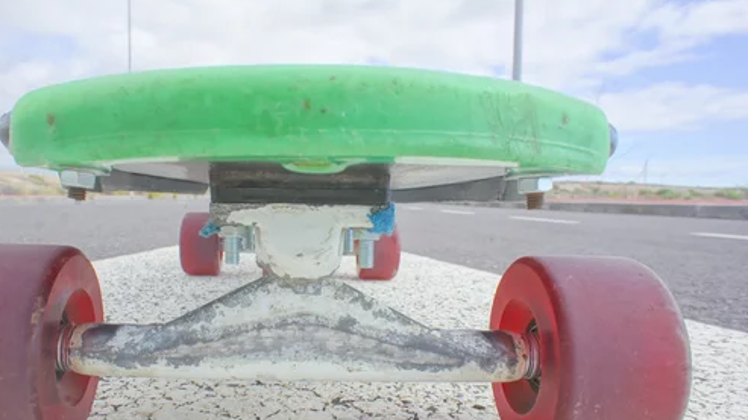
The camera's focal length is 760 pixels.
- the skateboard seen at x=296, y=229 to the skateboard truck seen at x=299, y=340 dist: 3.5 cm
